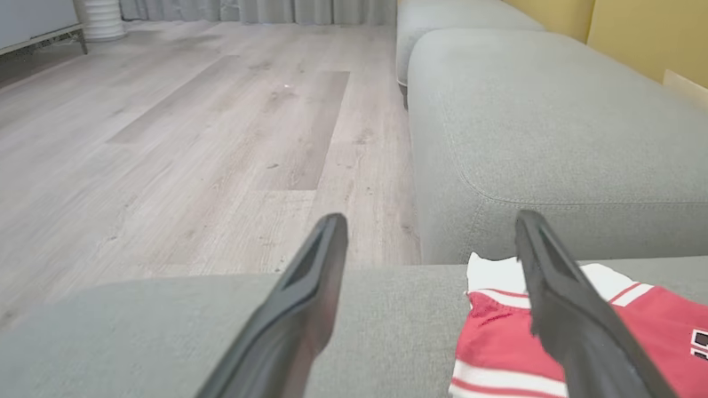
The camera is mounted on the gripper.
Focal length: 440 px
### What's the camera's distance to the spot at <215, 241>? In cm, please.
Roughly 103.3 cm from the viewpoint.

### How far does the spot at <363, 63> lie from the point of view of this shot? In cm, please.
Depth: 238.1 cm.

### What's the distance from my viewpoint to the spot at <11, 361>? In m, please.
The camera is 0.323 m from the spot at <11, 361>.

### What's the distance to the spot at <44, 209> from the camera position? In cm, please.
I'd estimate 118.3 cm.

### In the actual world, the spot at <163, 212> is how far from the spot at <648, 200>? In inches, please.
I'd say 41.5 in.

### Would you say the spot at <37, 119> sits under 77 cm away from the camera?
no

